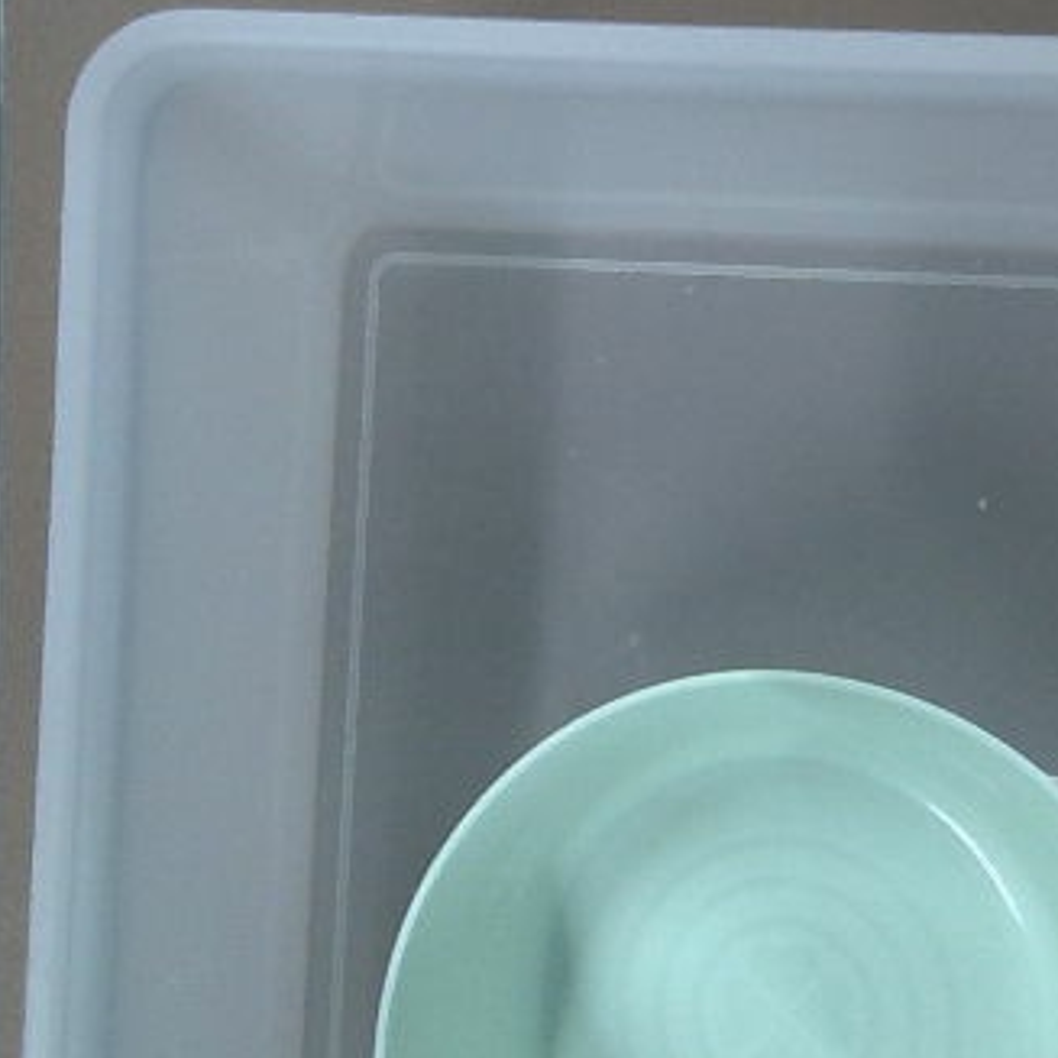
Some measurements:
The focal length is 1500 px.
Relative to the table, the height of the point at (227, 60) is 0.10 m.
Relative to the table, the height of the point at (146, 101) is 0.10 m.
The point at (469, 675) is 0.00 m above the table.
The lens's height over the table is 0.28 m.
